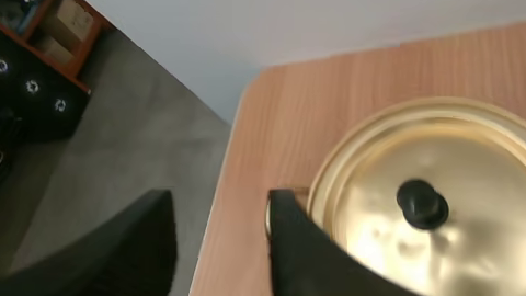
- the knob breadth: 0.033 m
